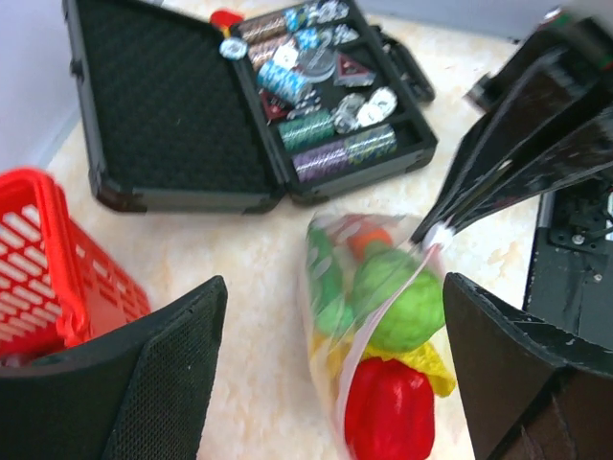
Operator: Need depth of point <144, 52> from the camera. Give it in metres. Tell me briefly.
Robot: Measured from the camera, point <144, 52> is 0.560 metres away.
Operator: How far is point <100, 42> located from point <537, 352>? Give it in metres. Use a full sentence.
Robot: The actual distance between point <100, 42> and point <537, 352> is close to 0.593 metres.
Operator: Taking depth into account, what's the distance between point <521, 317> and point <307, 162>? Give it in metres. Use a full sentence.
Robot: In the real scene, point <521, 317> and point <307, 162> are separated by 0.451 metres, point to point.
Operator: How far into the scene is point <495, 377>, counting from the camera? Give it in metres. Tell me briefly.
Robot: The scene depth at point <495, 377> is 0.095 metres.
